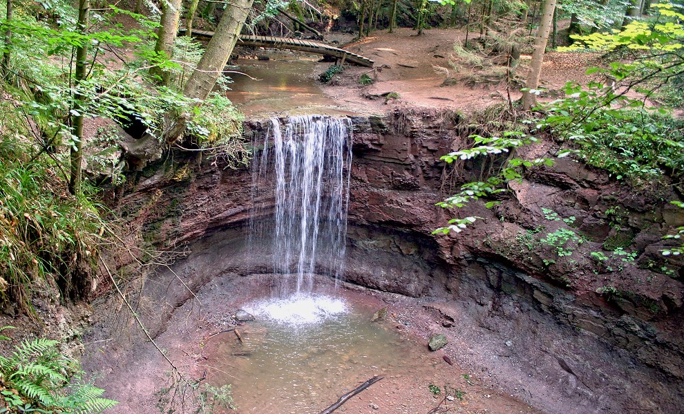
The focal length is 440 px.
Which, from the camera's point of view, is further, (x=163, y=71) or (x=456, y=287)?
(x=456, y=287)

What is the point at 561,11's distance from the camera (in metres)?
18.4

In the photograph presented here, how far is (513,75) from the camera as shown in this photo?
10582 millimetres

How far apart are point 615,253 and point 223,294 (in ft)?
26.5

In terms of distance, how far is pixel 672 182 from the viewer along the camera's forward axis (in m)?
8.11

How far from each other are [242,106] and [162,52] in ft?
17.7

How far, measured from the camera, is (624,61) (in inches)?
497

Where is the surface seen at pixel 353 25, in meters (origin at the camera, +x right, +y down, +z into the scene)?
(0.61, -9.76, 23.82)

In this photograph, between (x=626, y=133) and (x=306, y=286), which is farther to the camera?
(x=306, y=286)

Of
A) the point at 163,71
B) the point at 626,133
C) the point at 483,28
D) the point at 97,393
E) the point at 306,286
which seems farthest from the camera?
the point at 483,28

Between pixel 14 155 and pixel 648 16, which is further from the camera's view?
pixel 648 16

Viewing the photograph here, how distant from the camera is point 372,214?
1082 cm

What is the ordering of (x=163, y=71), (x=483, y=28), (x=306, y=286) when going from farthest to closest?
(x=483, y=28)
(x=306, y=286)
(x=163, y=71)

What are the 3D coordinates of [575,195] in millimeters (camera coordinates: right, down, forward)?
(4807, -227, 9067)

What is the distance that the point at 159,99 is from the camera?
595cm

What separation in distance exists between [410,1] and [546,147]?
1728 cm

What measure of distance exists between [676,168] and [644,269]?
1.93 m

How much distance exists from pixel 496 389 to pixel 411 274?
3404 millimetres

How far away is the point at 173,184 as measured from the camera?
808 centimetres

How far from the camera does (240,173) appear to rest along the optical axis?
939cm

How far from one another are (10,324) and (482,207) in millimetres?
8700

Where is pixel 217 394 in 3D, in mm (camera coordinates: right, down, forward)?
(-1679, 2534, 5982)

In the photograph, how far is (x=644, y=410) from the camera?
24.5ft
